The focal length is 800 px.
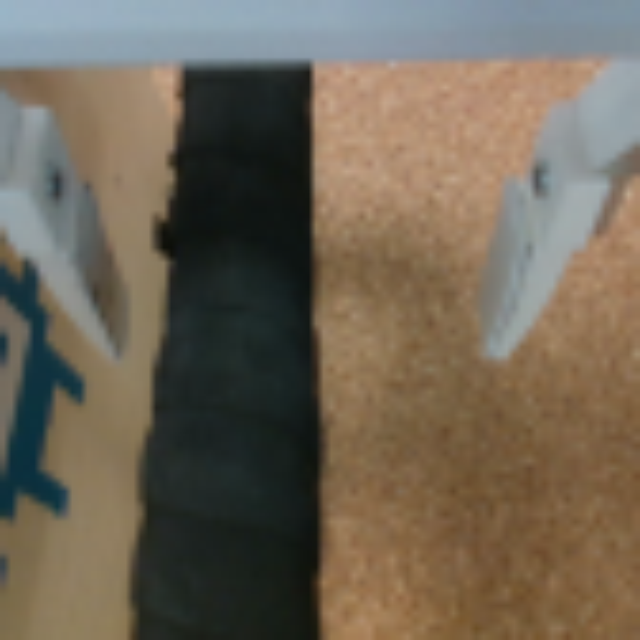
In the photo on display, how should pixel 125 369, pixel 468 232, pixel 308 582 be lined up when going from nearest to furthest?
pixel 308 582
pixel 125 369
pixel 468 232

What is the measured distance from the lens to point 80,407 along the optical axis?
0.23 metres

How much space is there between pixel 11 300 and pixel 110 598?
9.6cm

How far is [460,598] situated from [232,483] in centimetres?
17.1

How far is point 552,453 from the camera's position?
0.948ft

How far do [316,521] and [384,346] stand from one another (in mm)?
190

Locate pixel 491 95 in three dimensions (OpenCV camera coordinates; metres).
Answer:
(0.075, -0.104, 0.371)

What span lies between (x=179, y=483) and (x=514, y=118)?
0.932 feet

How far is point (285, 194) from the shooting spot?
0.505 ft

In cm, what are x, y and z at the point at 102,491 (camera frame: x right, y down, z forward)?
(-6.7, 5.1, 24.0)

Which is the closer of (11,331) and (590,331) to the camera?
(11,331)

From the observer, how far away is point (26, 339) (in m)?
0.21

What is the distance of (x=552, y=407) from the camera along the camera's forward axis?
29.7 centimetres

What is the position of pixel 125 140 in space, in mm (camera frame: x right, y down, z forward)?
(-70, -63, 280)

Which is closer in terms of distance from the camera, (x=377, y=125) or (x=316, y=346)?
(x=316, y=346)

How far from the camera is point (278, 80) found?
0.17 meters

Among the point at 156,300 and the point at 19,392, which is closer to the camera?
the point at 19,392

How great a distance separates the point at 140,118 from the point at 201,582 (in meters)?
0.22

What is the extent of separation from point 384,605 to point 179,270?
0.556ft

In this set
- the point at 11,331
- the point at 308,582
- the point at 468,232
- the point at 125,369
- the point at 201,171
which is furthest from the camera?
the point at 468,232

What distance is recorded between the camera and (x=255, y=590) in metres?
0.12

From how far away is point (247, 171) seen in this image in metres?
0.15

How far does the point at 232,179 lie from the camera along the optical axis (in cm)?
15.4
